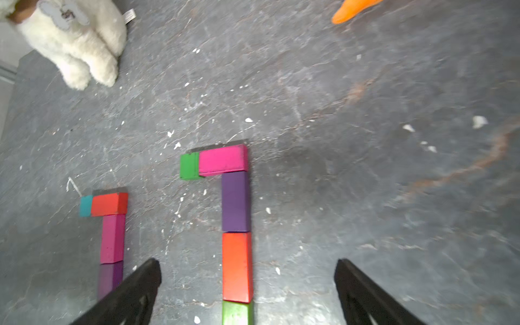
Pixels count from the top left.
Does the magenta-pink rectangular block seen at (226, 159) measure wider than 5 cm across? (yes/no) no
How far apart are the teal block seen at (85, 201) and the red block seen at (109, 204) in real space, point to point, in cm? about 6 cm
How wide does the hand have to open to take the purple block seen at (235, 181), in cm? about 3 cm
